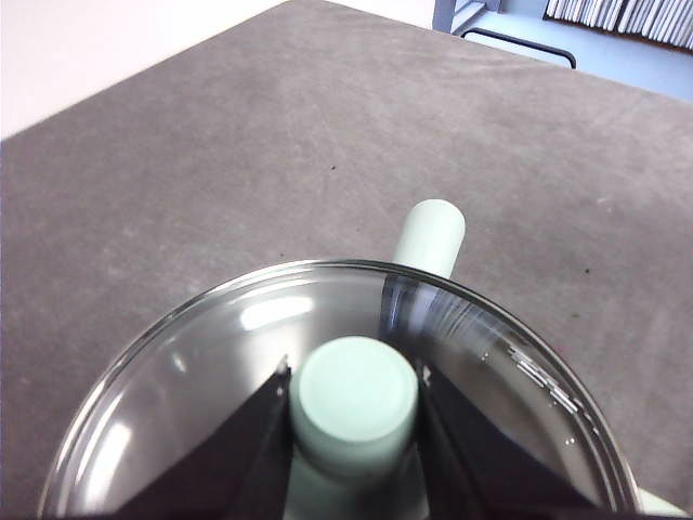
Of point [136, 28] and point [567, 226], point [567, 226] is lower.
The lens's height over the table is 28.4 cm.
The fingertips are 16.9 cm off the table.
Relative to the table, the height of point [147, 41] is 2.7 cm.
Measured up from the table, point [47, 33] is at 7.2 cm.
